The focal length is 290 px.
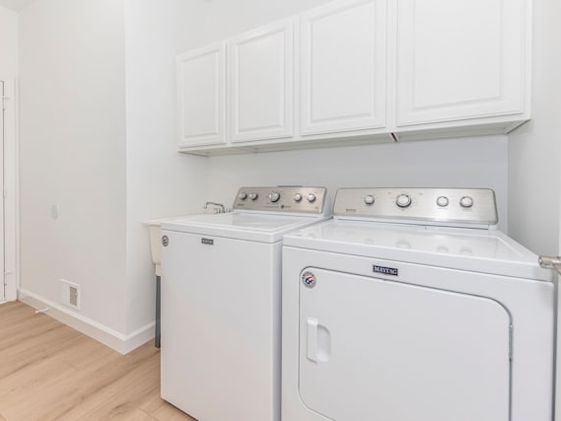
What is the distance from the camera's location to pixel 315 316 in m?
1.06

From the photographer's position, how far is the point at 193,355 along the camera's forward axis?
135 centimetres

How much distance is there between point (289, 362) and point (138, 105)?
1.81 m

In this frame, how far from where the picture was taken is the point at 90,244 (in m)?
2.10

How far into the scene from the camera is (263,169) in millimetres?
2194

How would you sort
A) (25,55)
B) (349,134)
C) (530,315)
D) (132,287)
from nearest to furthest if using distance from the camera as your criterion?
(530,315) → (349,134) → (132,287) → (25,55)

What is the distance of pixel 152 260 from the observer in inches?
80.1

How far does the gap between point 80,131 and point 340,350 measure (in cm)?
229

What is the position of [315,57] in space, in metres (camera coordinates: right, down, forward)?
(0.19, -0.83, 1.56)

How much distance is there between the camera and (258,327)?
3.81 feet

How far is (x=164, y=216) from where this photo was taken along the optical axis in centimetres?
213

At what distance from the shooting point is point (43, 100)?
244 centimetres

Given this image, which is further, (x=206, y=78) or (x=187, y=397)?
(x=206, y=78)

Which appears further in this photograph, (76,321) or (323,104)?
(76,321)

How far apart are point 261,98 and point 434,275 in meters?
1.39

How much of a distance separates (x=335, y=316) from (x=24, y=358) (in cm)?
205

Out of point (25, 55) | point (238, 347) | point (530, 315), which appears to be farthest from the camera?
point (25, 55)

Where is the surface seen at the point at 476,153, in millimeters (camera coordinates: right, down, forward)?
(1033, -301, 1514)

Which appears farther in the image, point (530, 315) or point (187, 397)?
point (187, 397)

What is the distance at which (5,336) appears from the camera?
208 centimetres

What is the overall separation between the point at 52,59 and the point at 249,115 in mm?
1841

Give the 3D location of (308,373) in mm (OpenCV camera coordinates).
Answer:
(104, 609, 1082)

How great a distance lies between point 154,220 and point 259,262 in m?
1.19
